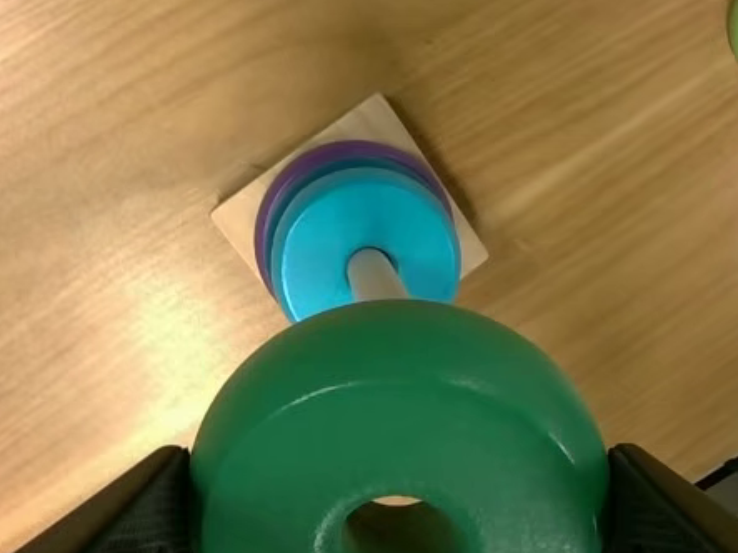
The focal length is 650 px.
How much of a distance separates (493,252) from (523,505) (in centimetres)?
22.3

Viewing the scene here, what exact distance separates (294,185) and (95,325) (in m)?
0.12

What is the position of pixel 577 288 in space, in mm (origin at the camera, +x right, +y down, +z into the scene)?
(99, 6, 306)

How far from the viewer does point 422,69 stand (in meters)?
0.27

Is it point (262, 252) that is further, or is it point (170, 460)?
point (262, 252)

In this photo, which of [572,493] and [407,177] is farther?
[407,177]

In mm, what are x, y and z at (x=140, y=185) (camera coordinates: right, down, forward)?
(-94, -38, 272)

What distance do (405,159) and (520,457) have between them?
174 millimetres

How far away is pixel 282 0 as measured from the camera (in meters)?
0.26

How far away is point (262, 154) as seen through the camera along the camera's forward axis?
0.27 m

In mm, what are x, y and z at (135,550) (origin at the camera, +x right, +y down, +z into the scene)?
(-23, 27, 65)

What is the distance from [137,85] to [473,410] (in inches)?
9.05

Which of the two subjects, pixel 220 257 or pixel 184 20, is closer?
pixel 184 20

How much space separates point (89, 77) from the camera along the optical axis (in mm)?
259

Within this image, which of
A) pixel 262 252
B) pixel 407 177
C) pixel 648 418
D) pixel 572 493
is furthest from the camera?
pixel 648 418

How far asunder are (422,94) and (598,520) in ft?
0.72

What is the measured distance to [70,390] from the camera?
29.0cm

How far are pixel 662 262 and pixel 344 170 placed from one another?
0.17 meters

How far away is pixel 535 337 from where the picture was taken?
31.0 centimetres

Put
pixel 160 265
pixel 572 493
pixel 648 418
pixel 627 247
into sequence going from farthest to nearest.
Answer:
1. pixel 648 418
2. pixel 627 247
3. pixel 160 265
4. pixel 572 493

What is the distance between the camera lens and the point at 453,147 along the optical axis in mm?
282

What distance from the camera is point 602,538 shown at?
8.4cm

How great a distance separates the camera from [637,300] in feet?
1.02
